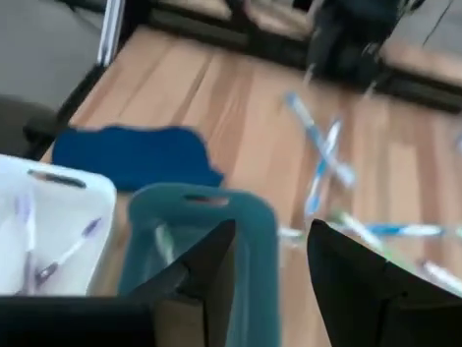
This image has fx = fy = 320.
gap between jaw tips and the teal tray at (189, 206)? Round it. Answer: 0.24 m
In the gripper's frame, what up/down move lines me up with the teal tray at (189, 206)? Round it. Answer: 0.09 m down
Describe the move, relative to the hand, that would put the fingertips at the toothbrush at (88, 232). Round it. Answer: 0.17 m left, then 0.11 m down, then 0.19 m forward
